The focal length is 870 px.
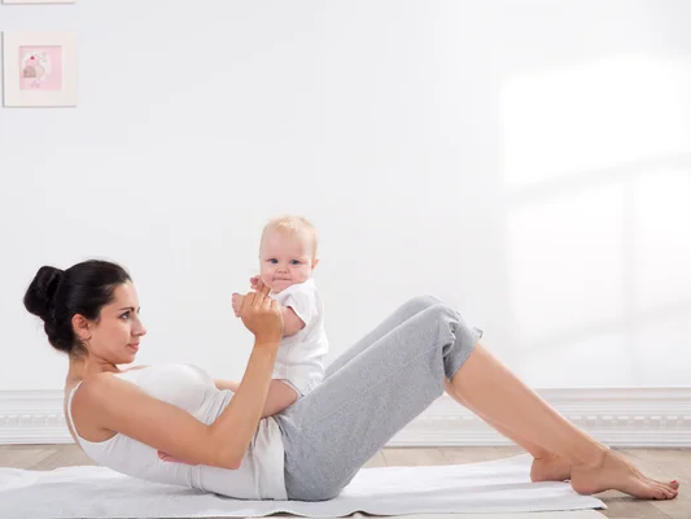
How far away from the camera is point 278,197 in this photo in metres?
3.98

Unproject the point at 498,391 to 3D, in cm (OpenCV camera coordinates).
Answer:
(38, 33, 217)

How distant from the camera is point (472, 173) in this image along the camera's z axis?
13.1 feet

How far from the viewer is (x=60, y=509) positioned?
2.16 m

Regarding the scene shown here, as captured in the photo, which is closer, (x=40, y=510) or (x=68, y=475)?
(x=40, y=510)

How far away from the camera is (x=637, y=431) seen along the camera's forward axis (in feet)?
12.8

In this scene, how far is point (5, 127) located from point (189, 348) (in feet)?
4.44

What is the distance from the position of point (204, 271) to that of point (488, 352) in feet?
6.70

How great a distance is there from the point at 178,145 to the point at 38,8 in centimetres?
92

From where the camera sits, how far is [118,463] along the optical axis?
7.02ft

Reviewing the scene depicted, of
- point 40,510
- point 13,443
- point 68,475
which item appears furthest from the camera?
point 13,443

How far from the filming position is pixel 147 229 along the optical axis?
3.98m

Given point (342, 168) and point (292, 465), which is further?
point (342, 168)

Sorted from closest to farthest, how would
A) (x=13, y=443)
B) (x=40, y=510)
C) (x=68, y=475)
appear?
1. (x=40, y=510)
2. (x=68, y=475)
3. (x=13, y=443)

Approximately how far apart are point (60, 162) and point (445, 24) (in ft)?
6.25

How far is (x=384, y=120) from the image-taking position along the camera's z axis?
4.01 m

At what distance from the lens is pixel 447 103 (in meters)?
4.01

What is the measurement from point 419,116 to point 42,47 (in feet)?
5.85

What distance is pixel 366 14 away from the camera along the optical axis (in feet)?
13.2

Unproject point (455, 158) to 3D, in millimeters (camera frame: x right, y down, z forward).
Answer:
(507, -462, 3994)

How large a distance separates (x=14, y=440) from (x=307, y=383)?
2.28 meters

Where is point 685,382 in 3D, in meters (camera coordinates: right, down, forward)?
(1.53, 0.55, 3.92)

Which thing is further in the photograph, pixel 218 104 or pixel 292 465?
pixel 218 104
